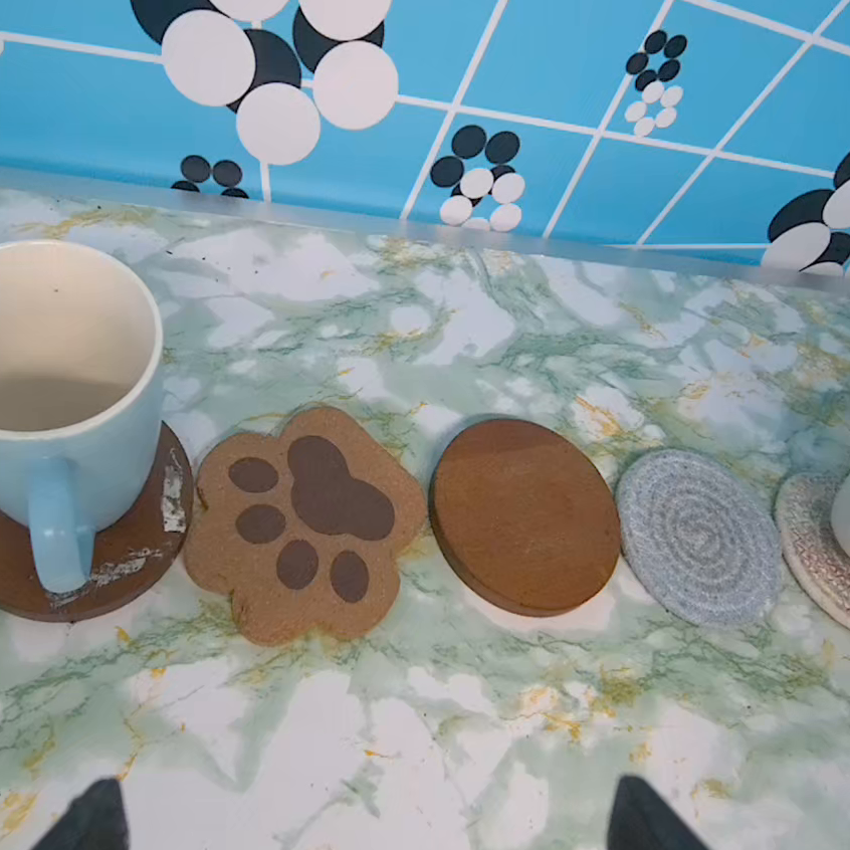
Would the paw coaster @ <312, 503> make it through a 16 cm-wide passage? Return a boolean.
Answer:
True
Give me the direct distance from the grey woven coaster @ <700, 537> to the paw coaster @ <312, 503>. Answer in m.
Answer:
Approximately 0.230 m
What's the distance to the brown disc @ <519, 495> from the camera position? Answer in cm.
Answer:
Approximately 38.3 cm
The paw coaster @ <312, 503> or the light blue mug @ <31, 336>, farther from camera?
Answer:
The paw coaster
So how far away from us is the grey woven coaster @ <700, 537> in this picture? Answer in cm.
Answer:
Approximately 39.8 cm
